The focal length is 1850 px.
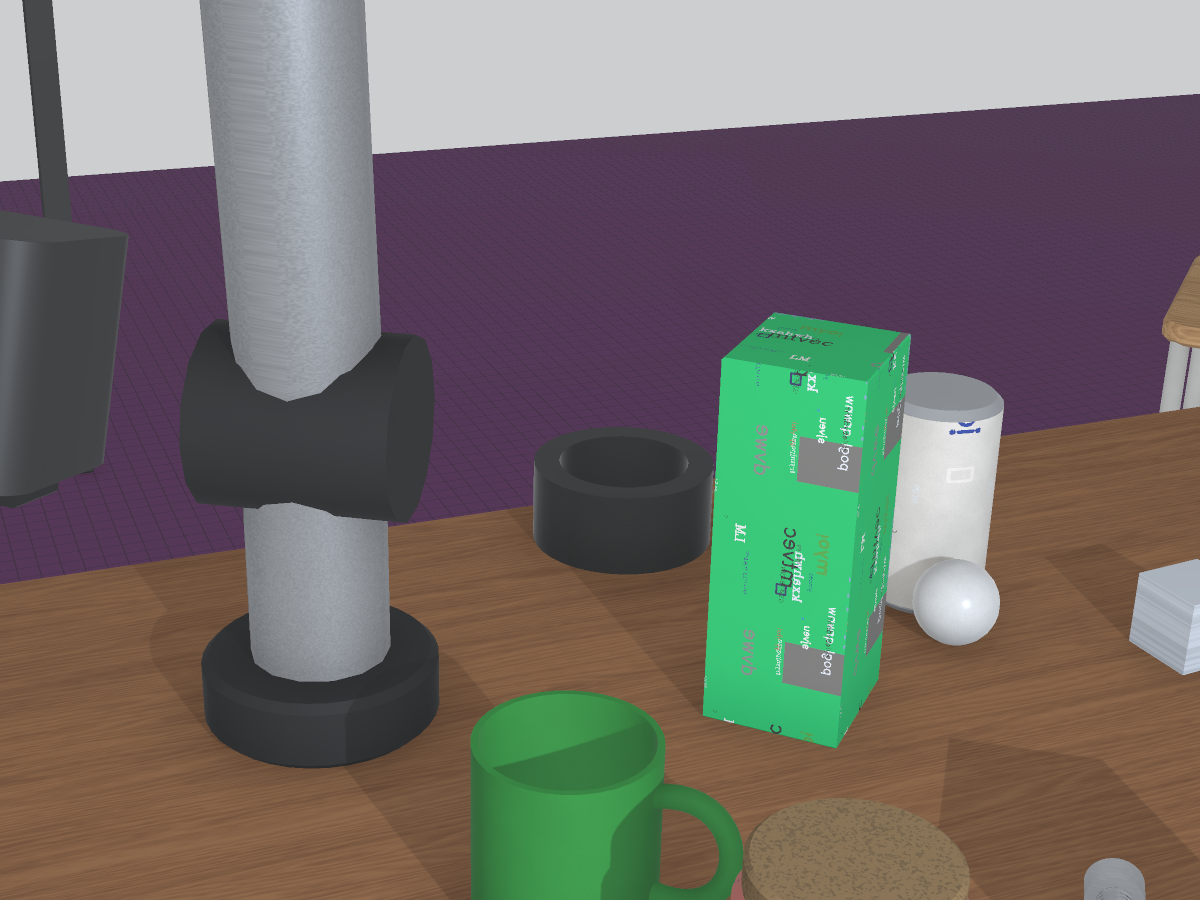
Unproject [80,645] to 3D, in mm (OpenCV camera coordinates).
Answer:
(-272, 102, 972)

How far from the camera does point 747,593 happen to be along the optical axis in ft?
2.904

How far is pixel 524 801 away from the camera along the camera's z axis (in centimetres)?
71.2

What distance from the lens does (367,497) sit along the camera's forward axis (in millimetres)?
823

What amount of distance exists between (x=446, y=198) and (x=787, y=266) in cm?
100.4

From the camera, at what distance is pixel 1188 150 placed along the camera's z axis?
5.596 meters

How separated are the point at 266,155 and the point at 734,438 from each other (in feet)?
0.819

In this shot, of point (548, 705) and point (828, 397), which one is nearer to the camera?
point (548, 705)

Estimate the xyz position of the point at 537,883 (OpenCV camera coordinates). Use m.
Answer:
(-0.024, 0.169, 0.725)

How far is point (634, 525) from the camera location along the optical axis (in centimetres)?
105.1

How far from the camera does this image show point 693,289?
166.62 inches

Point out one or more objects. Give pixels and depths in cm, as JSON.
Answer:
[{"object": "box", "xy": [803, 524], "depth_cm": 86.0}, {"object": "can", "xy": [943, 478], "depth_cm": 98.9}]

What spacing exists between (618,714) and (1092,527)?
1.550ft

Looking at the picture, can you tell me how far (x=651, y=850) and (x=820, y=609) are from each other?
0.580 feet

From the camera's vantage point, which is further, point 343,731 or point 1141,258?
point 1141,258

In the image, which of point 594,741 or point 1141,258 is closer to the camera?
point 594,741

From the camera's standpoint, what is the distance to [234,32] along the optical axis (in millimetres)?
743

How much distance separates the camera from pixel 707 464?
3.578 ft
